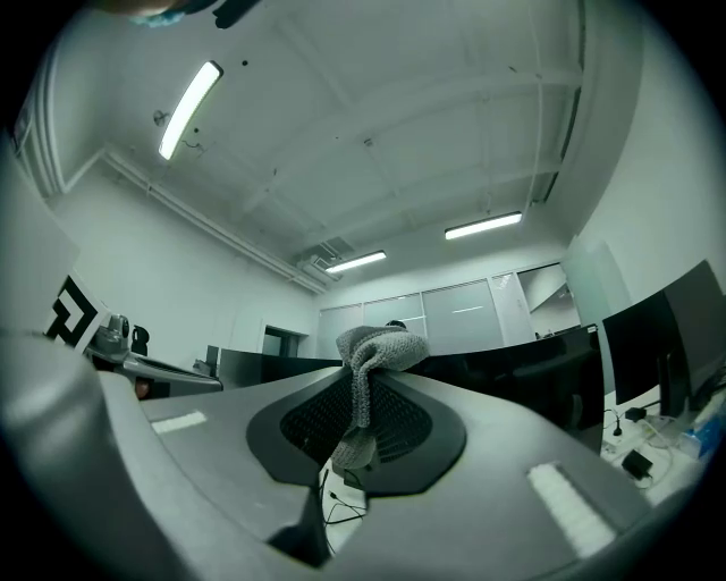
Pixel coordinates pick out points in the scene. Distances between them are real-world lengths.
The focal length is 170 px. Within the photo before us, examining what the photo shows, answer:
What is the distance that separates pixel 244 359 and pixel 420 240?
11.398 ft

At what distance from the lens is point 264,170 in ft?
6.47

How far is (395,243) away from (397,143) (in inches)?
81.43

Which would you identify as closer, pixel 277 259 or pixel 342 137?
pixel 342 137

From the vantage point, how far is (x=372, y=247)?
3877 mm

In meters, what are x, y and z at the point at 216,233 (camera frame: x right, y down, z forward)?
(-2.272, -0.791, 2.106)

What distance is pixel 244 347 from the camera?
2474 millimetres

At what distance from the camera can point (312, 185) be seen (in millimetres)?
2385

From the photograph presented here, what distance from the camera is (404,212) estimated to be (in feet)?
9.81

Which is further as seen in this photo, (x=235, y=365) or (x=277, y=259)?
(x=277, y=259)

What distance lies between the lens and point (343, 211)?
2.92 meters

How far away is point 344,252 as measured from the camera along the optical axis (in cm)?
411.4

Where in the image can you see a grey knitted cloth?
(374, 346)

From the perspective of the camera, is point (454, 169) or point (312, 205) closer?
point (454, 169)

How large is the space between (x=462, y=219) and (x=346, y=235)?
7.888 feet

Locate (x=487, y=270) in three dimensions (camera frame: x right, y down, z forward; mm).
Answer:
(2123, -234, 2547)

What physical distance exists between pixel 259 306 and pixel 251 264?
82.8cm

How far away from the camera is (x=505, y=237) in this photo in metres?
2.54
